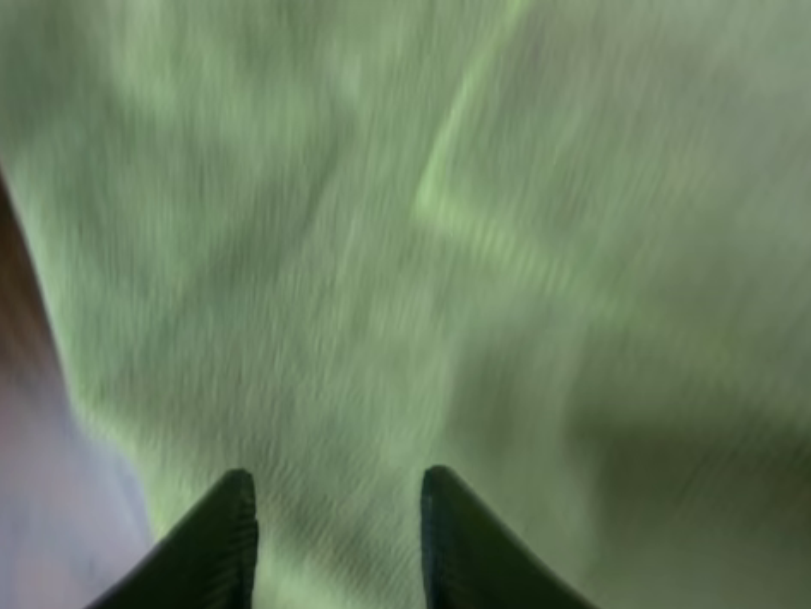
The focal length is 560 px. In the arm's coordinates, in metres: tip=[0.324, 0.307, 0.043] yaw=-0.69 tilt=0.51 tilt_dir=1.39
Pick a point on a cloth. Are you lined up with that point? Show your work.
Cloth: at (463, 234)
Going straight down, the gripper lands at: (386, 441)
Gap right in the picture: about 0.020 m
Gap up in the picture: about 0.053 m
Picture right, in the arm's axes = (cos(yaw), sin(yaw)) = (cos(-0.69), sin(-0.69)) = (0.771, -0.637)
Picture up, in the arm's axes = (-sin(yaw), cos(yaw)) = (0.637, 0.771)
Move = gap right * picture right + gap up * picture up = 0.020 * (0.771, -0.637) + 0.053 * (0.637, 0.771) = (0.049, 0.028) m
New position = tip + move = (0.324, 0.307) + (0.049, 0.028) = (0.373, 0.335) m
Length of the move = sqrt(0.049^2 + 0.028^2) = 0.056 m
Lined up (within 0.02 m)? 0.056 >= 0.02, so no
